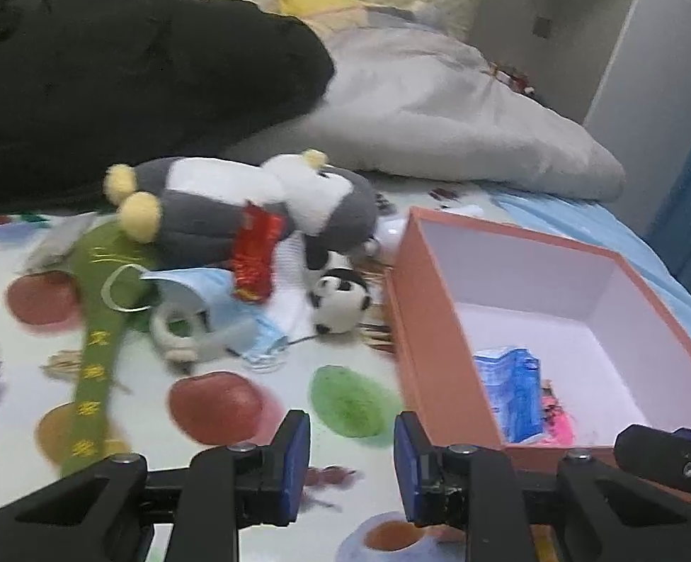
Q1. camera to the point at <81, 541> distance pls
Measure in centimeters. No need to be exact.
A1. about 6 cm

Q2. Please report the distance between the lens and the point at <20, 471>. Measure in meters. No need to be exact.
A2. about 0.33 m

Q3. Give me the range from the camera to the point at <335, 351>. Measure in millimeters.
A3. about 543 mm

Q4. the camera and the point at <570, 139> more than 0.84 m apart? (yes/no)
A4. yes

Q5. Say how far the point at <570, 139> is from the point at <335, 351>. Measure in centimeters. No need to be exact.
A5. about 92 cm

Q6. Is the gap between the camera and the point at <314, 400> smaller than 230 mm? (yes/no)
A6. no

